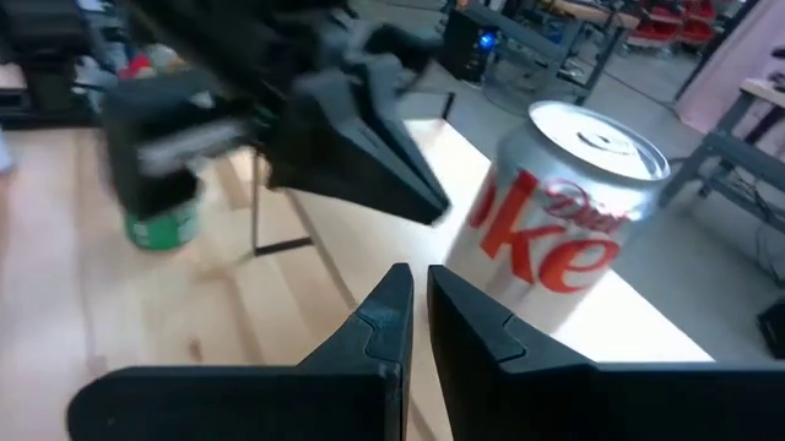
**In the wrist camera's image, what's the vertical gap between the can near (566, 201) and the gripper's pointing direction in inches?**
up by 0.4 inches

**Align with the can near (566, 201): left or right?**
right

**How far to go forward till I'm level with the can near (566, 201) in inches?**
1.6 inches

